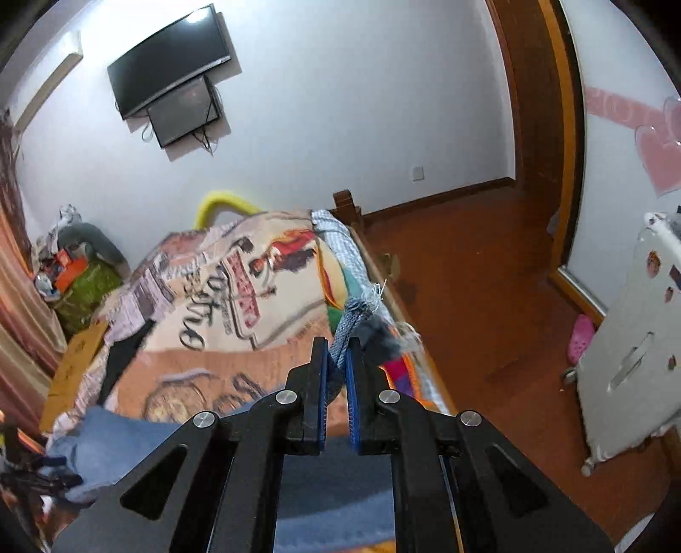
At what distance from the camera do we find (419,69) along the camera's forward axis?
1149 mm

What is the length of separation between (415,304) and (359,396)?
1.077m

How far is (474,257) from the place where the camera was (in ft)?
3.949

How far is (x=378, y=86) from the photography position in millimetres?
1210

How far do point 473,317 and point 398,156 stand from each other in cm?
109.7

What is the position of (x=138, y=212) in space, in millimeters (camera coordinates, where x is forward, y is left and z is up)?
(1350, 1294, 459)

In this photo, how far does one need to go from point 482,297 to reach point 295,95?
1.406 metres

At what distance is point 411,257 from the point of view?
1.344m

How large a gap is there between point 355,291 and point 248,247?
0.301 meters

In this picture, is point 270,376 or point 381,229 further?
point 381,229

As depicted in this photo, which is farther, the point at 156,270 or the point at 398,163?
the point at 398,163

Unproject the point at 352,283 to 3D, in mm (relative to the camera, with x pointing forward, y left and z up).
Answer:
(464, -33, -3)

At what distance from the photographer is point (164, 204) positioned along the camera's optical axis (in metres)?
1.374

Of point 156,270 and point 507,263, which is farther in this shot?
point 507,263

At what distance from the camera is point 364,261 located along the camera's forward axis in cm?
72.0

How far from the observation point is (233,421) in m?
0.073

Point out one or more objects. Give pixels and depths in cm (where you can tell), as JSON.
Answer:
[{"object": "white appliance", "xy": [630, 340]}, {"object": "brown floor", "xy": [490, 264], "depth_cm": 113.7}, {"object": "doorway", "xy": [541, 128]}, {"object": "pants", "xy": [111, 438]}]

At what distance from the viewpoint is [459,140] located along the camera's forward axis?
4.825 ft
